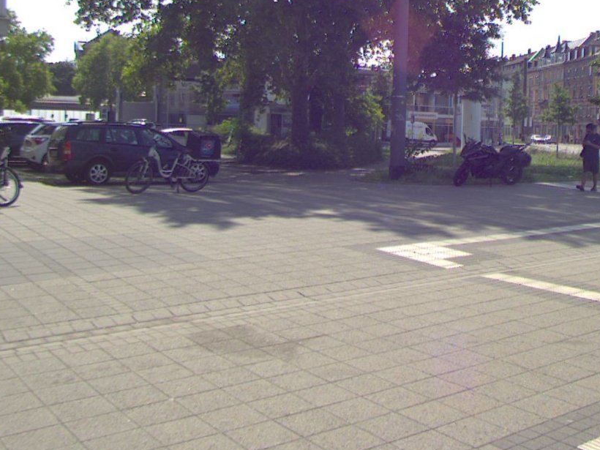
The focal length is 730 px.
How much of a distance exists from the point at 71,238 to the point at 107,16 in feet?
86.0

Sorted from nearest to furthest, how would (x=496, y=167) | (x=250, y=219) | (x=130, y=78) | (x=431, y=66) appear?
(x=250, y=219) < (x=496, y=167) < (x=431, y=66) < (x=130, y=78)

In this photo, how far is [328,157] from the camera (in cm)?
2727

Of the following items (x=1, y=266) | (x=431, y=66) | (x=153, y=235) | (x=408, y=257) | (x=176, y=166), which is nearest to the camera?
(x=1, y=266)

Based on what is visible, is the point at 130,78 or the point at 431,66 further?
the point at 130,78

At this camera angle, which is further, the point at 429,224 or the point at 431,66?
the point at 431,66

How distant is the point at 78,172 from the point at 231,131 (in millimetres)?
23683

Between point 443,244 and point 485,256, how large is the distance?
763 millimetres

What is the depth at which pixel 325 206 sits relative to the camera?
12.8 metres

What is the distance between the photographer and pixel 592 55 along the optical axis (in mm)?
25952

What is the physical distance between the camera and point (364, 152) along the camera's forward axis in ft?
105

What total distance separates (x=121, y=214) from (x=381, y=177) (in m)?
9.47

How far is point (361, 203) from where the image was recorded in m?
13.4

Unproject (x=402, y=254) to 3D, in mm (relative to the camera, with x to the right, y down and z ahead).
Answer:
(1241, 335, 8717)

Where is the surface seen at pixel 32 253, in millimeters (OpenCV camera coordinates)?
(-2918, 282, 8413)

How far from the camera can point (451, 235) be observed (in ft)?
33.0

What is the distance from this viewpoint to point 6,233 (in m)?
9.63

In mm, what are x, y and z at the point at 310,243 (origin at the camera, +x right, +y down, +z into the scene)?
(148, 215, 9273)

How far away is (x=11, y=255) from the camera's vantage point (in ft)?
27.3

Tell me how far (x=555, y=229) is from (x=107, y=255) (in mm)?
6411

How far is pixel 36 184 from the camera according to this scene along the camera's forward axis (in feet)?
54.5

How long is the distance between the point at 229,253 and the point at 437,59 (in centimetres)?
1346
